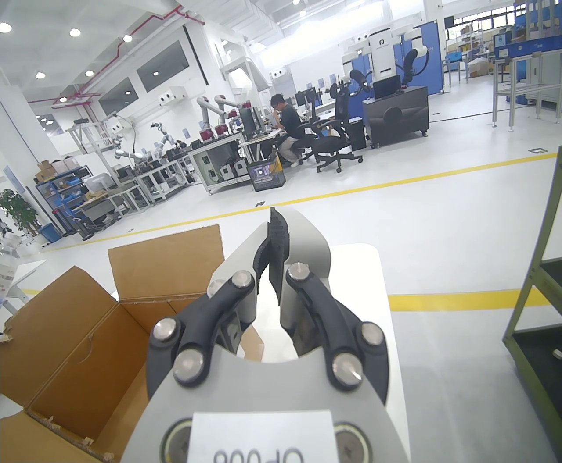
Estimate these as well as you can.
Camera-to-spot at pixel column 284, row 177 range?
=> Approximately 319 cm.
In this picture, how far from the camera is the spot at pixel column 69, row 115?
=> That's 589 cm.
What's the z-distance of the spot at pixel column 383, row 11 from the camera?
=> Looks like 458 cm.
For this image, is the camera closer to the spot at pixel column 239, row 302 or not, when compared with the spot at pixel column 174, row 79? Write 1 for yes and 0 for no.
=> 1
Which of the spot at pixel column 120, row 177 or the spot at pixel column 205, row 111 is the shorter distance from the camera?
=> The spot at pixel column 205, row 111 is closer to the camera.
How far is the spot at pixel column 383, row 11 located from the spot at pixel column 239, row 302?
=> Estimated: 749 cm.
